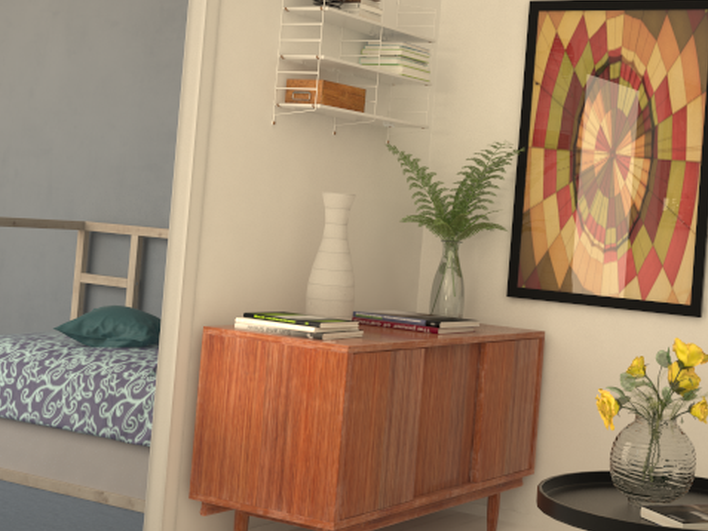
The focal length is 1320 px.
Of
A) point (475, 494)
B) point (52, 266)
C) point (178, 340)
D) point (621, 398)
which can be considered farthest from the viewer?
point (52, 266)

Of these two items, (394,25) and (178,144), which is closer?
(178,144)

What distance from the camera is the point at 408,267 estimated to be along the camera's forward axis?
5.16 meters

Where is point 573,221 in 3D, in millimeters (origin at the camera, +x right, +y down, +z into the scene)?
(811, -160, 4821)

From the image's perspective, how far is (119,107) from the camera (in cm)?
617

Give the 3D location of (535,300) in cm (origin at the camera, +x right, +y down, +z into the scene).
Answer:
(68, 13, 493)

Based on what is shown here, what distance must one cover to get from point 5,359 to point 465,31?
7.14ft

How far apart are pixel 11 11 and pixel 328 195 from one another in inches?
115

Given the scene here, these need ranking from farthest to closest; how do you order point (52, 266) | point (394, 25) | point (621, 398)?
point (52, 266), point (394, 25), point (621, 398)

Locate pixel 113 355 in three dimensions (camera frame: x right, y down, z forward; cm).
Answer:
(-89, 33, 512)

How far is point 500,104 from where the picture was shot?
5.02 metres

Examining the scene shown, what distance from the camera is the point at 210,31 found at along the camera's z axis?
4.10m

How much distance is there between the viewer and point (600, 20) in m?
4.76

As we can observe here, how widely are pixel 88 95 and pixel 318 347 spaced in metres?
2.83

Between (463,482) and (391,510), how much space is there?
500 mm

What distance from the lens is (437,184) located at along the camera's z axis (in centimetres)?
483

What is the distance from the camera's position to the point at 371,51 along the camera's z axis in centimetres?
474

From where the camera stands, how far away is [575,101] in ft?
15.8

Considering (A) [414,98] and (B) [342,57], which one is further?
(A) [414,98]

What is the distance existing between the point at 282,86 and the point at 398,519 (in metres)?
1.46

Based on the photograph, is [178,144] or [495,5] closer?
[178,144]

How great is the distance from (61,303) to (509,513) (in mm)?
2497

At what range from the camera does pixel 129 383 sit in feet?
16.0
